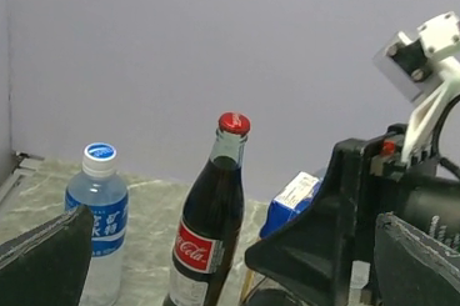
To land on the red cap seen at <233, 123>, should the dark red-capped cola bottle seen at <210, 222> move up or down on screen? Up
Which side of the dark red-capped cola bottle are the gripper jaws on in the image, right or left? Right
